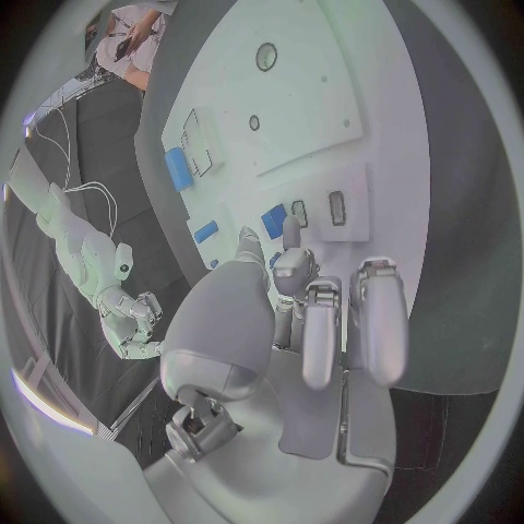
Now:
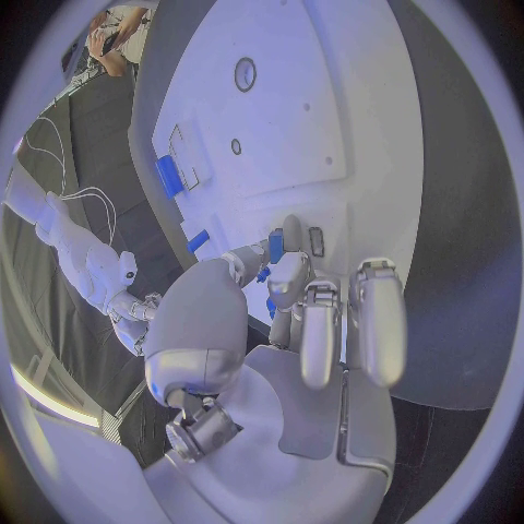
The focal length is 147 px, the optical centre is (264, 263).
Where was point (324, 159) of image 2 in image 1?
[342, 122]
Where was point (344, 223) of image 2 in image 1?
[364, 183]
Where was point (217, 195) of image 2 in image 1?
[229, 180]
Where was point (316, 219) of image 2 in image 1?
[335, 184]
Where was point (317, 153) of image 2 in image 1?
[334, 117]
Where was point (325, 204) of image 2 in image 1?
[344, 168]
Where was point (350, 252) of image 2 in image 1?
[371, 218]
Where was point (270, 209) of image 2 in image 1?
[286, 182]
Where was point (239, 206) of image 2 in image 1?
[253, 187]
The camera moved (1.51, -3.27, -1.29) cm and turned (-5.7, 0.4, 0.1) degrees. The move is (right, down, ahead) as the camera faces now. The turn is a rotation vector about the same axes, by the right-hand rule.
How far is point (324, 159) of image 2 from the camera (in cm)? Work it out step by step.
Match in image 1: (342, 122)
Lens distortion: too large to triangulate
Depth by eye ~ 8.3 cm
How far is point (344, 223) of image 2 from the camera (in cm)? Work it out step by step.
Match in image 1: (364, 183)
Lens distortion: too large to triangulate
Depth by eye ~ 9.7 cm
